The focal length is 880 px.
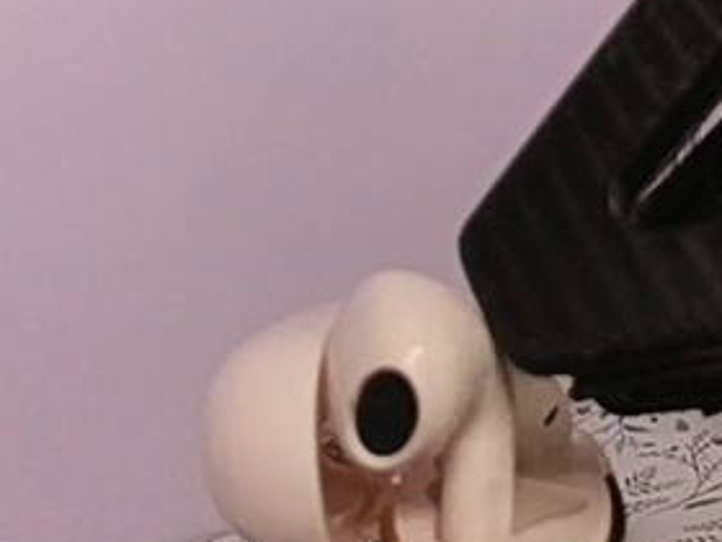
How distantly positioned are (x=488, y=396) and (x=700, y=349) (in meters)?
0.017

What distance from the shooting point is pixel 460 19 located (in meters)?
0.694

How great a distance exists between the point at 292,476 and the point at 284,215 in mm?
577

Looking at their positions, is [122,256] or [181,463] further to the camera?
[181,463]

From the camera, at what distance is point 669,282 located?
0.212 feet

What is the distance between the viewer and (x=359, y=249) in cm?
67.7

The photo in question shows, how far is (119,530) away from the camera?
60.5 centimetres

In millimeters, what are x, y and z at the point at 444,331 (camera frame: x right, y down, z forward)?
(7, 5, 69)

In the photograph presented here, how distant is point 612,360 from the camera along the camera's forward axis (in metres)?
0.068

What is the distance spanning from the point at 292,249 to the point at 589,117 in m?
0.579

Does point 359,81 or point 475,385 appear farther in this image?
point 359,81

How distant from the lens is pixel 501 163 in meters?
0.736

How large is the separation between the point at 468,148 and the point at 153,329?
0.968 ft

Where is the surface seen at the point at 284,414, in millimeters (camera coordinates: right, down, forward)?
(-6, 11, 70)

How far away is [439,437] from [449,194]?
65.3cm

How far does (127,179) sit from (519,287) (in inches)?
21.03

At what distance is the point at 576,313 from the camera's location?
0.069m

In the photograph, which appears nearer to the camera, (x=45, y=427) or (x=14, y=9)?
(x=14, y=9)

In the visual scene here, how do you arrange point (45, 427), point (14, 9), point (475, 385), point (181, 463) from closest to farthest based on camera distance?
point (475, 385), point (14, 9), point (45, 427), point (181, 463)

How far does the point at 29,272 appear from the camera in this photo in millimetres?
551

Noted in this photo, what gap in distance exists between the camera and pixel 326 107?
0.643 meters

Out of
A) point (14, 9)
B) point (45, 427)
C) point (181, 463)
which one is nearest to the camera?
point (14, 9)

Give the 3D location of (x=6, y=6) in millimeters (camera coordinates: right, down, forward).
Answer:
(-232, -160, 517)
